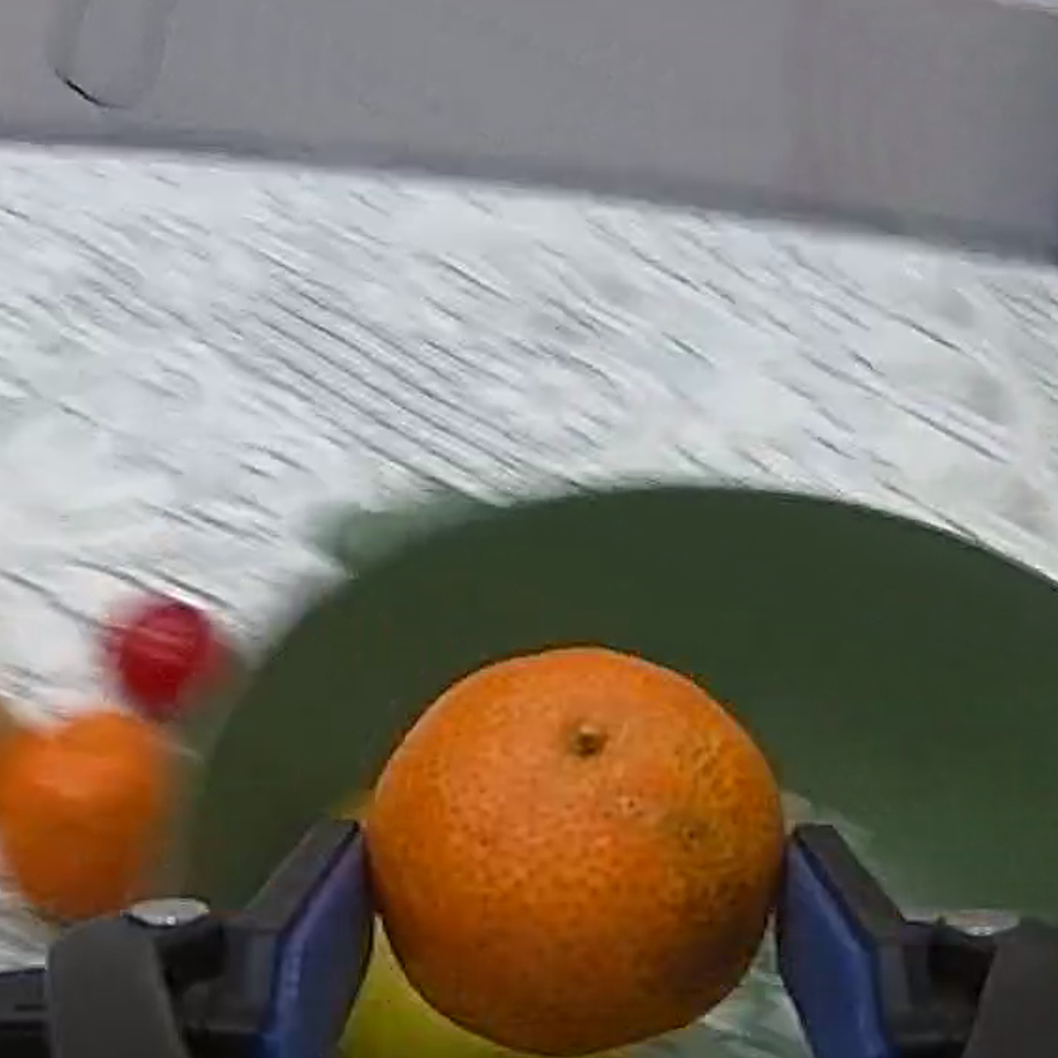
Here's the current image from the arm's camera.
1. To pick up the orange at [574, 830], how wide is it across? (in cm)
4.1 centimeters.
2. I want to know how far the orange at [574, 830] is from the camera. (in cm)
13.0 centimeters.
